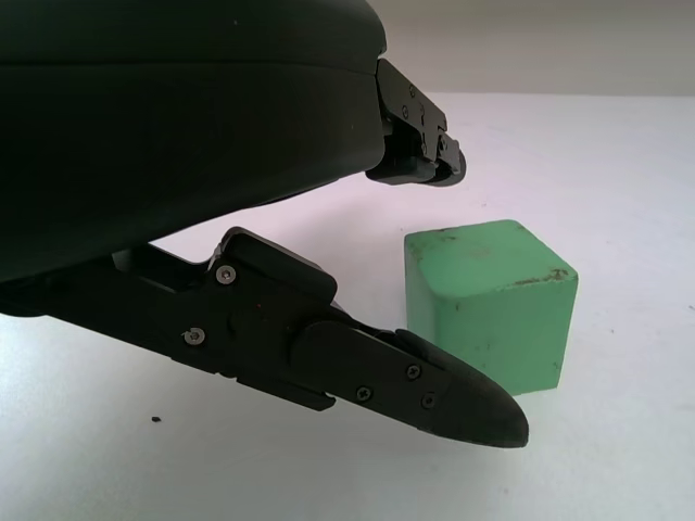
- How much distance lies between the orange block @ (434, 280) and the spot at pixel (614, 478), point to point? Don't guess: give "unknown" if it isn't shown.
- unknown
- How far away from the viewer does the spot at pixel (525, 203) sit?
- Around 28.9 cm.
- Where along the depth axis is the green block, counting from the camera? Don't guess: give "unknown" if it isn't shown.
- 13.5 cm.
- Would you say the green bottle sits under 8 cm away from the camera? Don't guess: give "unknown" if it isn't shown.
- unknown
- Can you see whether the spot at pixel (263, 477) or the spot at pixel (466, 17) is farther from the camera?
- It's the spot at pixel (466, 17).
